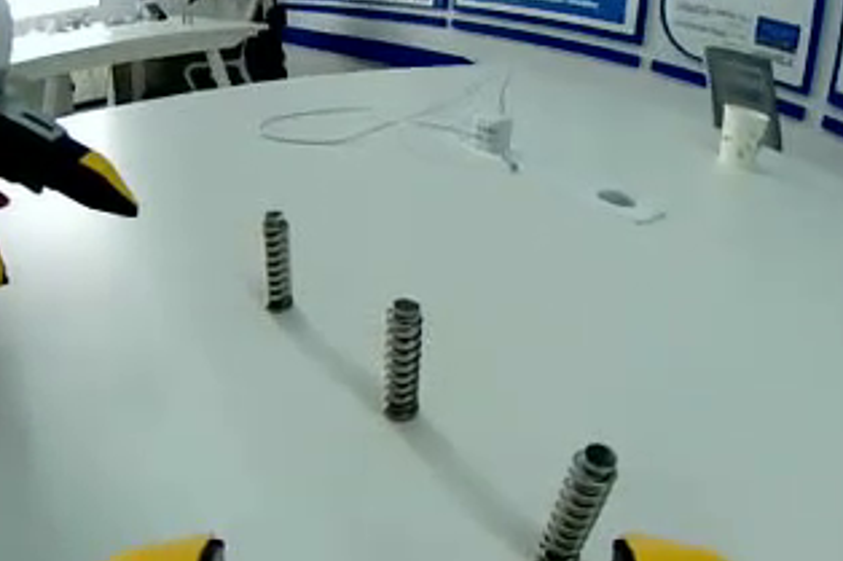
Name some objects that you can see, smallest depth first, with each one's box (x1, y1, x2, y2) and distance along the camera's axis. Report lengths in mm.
1. metal spring: [384, 298, 422, 421]; 227 mm
2. metal spring: [263, 209, 293, 311]; 298 mm
3. white power adapter: [475, 115, 518, 169]; 600 mm
4. white paper cup: [717, 105, 768, 166]; 680 mm

